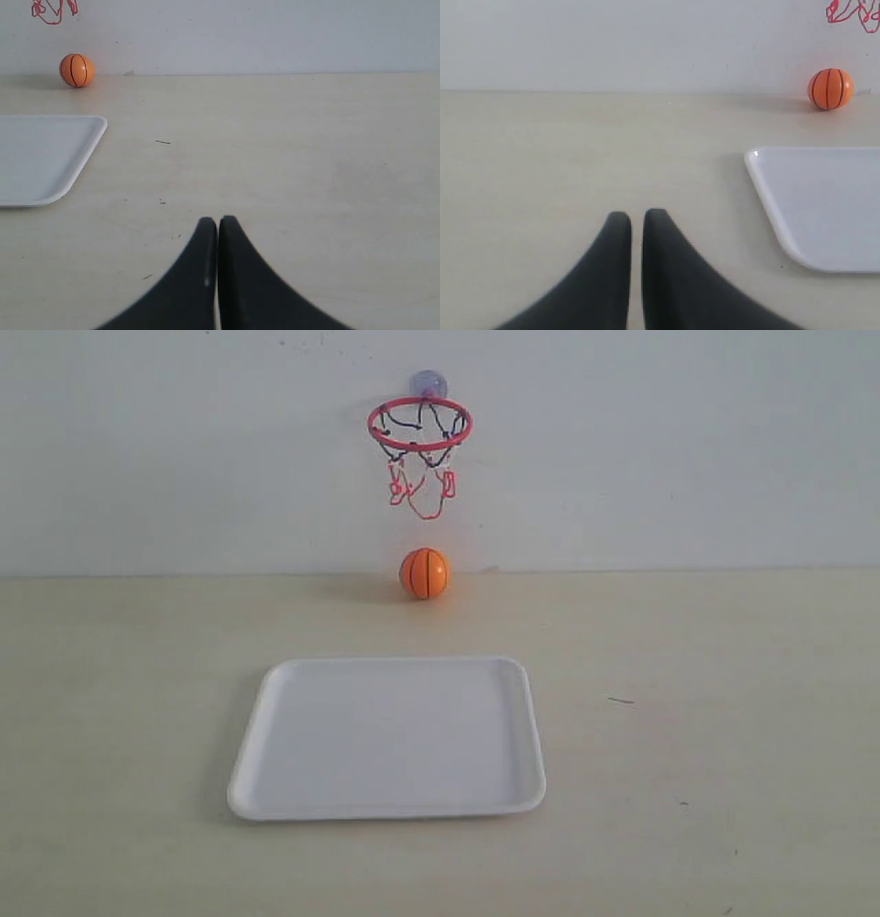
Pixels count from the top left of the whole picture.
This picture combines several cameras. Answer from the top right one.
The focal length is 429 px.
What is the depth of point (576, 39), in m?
0.655
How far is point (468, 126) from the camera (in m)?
0.595
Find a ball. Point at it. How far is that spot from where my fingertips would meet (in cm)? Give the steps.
Where the fingertips would meet: pixel (643, 260), depth ≈ 12.0 cm
Ball: pixel (830, 87), depth ≈ 63.2 cm
Forward = object depth − fingertip depth = 63.2 − 12.0 = 51.2 cm
Right of the fingertips ≈ 28.0 cm
Down from the fingertips ≈ -11.6 cm
Straight-line distance = √(forward² + right² + down²) = √(51.2² + 28.0² + (-11.6)²) = 59.5 cm
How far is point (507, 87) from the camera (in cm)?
70.0
